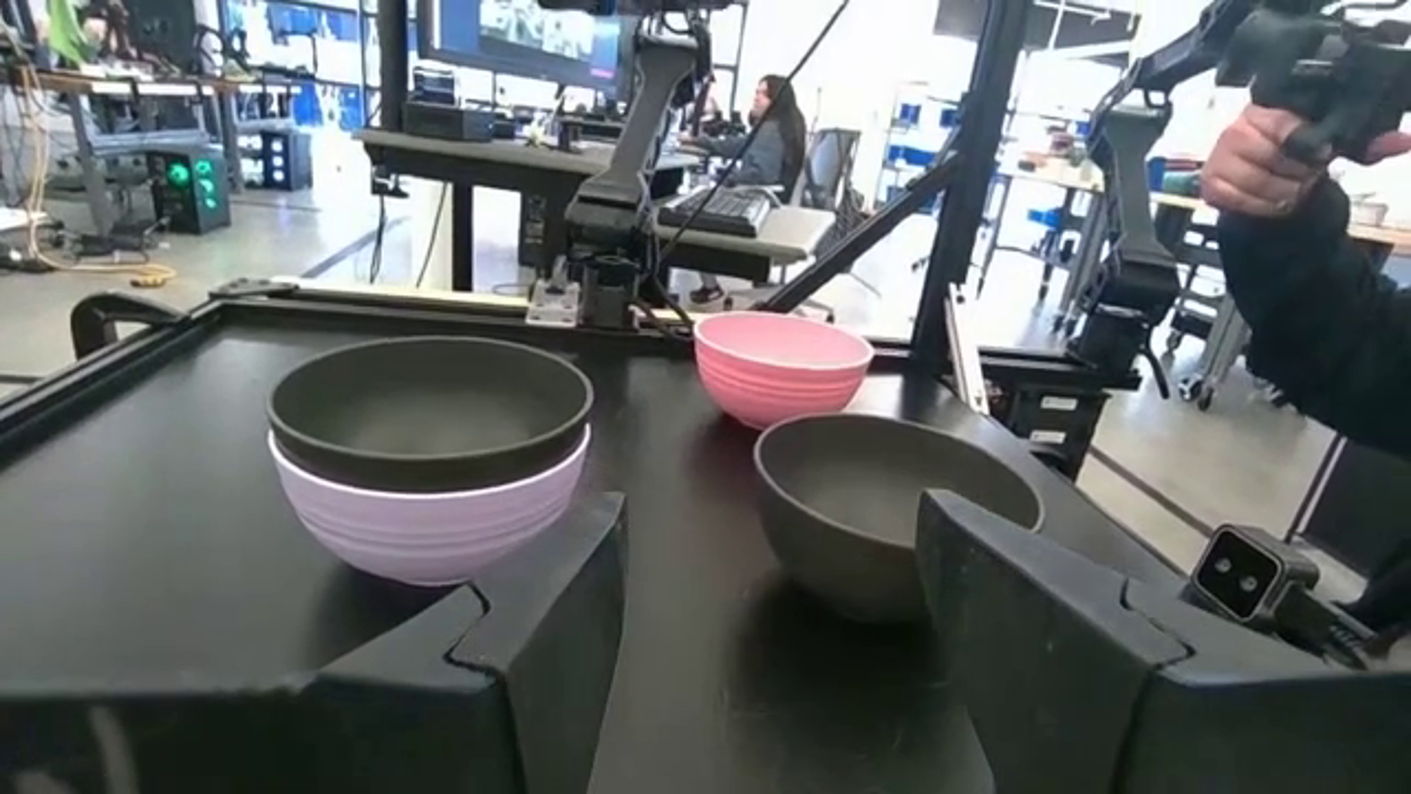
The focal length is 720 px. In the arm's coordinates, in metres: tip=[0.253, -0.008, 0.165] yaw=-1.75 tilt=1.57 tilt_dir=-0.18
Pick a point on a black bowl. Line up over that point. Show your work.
Black bowl: pixel (431, 409)
Where the gripper would land: below the picture
Offset right in the picture ≈ -0.163 m
Offset up in the picture ≈ 0.291 m
Picture right, in the arm's axes = (cos(yaw), sin(yaw)) = (cos(-1.75), sin(-1.75)) = (-0.178, -0.984)
Picture up, in the arm's axes = (-sin(yaw), cos(yaw)) = (0.984, -0.178)
Move = offset right · picture right + offset up · picture up = -0.163 · (-0.178, -0.984) + 0.291 · (0.984, -0.178) = (0.315, 0.109) m
Goal = tip + move = (0.253, -0.008) + (0.315, 0.109) = (0.568, 0.101) m
Distance to move = √(0.315² + 0.109²) = 0.333 m
Lined up to begin with (within 0.02 m)? 0.333 ≥ 0.02, so no
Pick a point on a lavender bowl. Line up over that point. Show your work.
Lavender bowl: pixel (431, 526)
Where the gripper would land: below the picture
Offset right in the picture ≈ -0.120 m
Offset up in the picture ≈ 0.174 m
Picture right, in the arm's axes = (cos(yaw), sin(yaw)) = (cos(-1.75), sin(-1.75)) = (-0.178, -0.984)
Picture up, in the arm's axes = (-sin(yaw), cos(yaw)) = (0.984, -0.178)
Move = offset right · picture right + offset up · picture up = -0.120 · (-0.178, -0.984) + 0.174 · (0.984, -0.178) = (0.193, 0.087) m
Goal = tip + move = (0.253, -0.008) + (0.193, 0.087) = (0.446, 0.079) m
Distance to move = √(0.193² + 0.087²) = 0.212 m
Lined up to begin with (within 0.02 m)? 0.212 ≥ 0.02, so no
